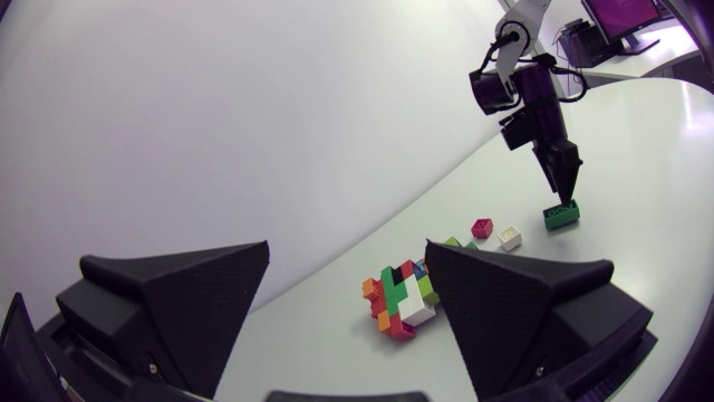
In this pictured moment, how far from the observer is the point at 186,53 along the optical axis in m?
0.582

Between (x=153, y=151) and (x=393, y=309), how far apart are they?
2.354ft

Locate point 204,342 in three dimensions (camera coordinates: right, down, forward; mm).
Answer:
(-44, 50, 59)

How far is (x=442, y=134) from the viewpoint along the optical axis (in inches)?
32.26

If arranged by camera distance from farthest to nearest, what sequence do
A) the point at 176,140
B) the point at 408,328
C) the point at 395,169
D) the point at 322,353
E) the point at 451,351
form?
1. the point at 395,169
2. the point at 176,140
3. the point at 322,353
4. the point at 408,328
5. the point at 451,351

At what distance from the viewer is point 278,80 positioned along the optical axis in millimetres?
667

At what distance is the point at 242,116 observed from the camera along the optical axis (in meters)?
0.644

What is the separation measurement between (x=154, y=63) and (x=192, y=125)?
26.5cm

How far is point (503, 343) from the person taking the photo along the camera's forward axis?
0.048 m

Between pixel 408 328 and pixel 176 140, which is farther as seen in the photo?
pixel 176 140

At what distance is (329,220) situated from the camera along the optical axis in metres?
0.723

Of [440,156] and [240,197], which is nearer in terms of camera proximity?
[240,197]

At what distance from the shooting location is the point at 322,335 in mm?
409

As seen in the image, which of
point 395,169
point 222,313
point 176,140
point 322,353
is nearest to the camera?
point 222,313

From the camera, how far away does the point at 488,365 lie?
52 mm

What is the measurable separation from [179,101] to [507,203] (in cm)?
86.8

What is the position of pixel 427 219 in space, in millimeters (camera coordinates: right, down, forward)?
(208, 94, 609)

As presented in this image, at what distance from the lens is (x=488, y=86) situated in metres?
0.302

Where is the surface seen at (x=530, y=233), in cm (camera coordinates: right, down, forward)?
(30.2, 8.5, 32.6)

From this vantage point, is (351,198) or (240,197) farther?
(351,198)

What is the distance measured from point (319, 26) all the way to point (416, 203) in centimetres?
63.4

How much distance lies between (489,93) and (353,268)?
489mm

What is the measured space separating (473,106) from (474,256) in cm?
96.1
